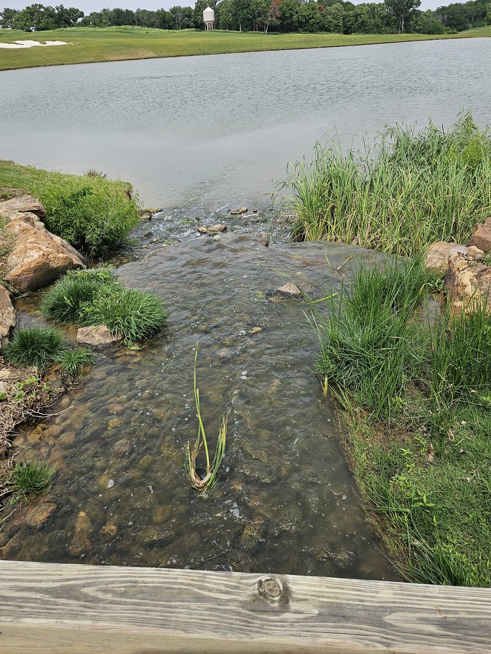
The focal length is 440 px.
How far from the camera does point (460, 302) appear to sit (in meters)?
5.20

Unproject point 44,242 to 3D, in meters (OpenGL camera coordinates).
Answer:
(-3.31, 1.40, -7.22)

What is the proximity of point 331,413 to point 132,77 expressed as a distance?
39.4m

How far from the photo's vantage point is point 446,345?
423 centimetres

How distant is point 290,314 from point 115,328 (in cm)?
233

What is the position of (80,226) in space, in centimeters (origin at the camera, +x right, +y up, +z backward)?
(-319, 196, -846)

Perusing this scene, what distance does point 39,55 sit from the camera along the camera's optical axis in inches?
1916

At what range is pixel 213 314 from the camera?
6.15 meters

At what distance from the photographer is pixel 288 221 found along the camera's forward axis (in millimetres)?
9833

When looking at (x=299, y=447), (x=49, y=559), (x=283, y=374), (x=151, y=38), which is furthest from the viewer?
(x=151, y=38)

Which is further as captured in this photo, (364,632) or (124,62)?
(124,62)

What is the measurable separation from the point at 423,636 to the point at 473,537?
1.72 m

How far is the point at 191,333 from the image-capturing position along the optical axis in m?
5.73

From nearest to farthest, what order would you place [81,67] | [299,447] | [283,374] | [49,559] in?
[49,559] < [299,447] < [283,374] < [81,67]

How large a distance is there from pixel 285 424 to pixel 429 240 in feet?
16.3

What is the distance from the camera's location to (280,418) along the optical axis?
4.32 meters

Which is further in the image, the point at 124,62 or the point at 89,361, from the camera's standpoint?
the point at 124,62

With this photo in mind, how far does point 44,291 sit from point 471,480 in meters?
6.25

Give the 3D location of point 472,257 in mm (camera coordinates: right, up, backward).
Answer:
(3248, 994, -6278)

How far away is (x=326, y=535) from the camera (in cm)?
325

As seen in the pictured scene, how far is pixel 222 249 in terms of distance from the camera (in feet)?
27.5

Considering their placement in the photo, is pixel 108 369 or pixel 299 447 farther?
pixel 108 369

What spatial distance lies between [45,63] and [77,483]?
55.2m
